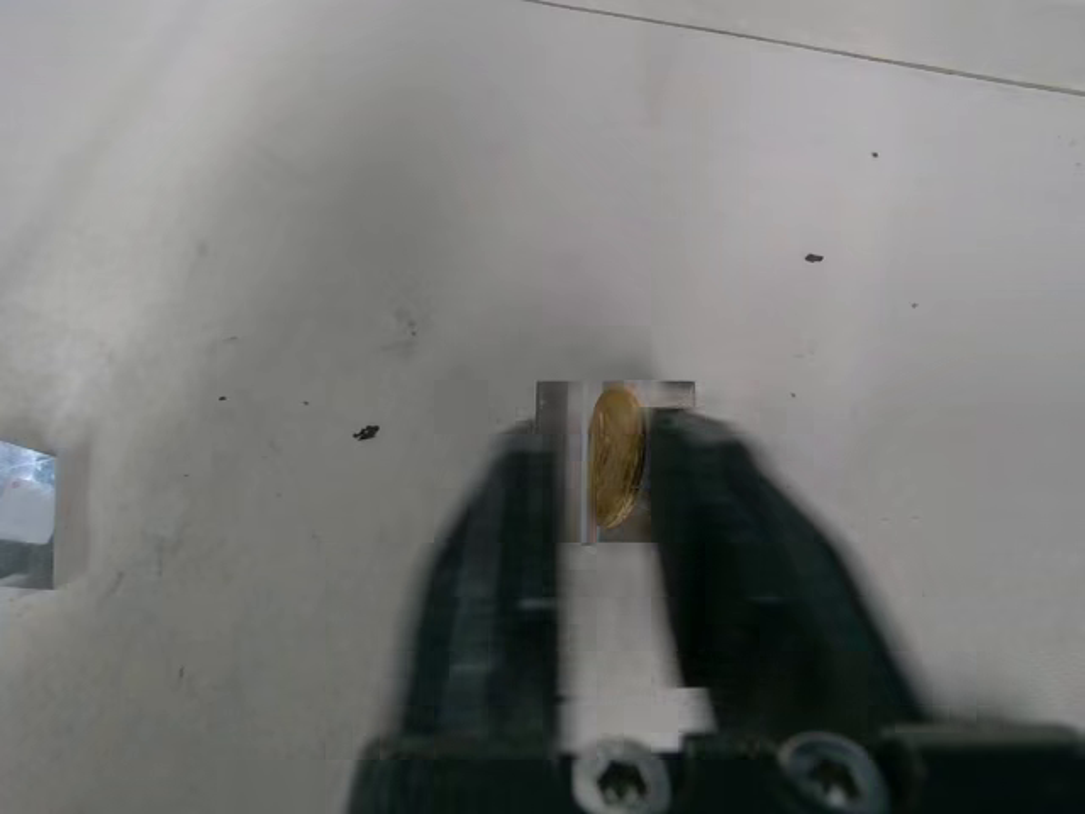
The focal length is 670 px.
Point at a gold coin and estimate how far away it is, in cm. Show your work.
Location: (616, 433)
Edges: (617, 387), (617, 524)
Apparent span = 524 − 387 = 137 px
Physical span ≈ 2.1 cm
Depth = focal length × physical span / apparent span = 670 × 2.1 / 137 = 10.3 cm
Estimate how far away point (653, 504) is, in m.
0.091
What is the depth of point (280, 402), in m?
0.143
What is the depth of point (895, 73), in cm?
16.7
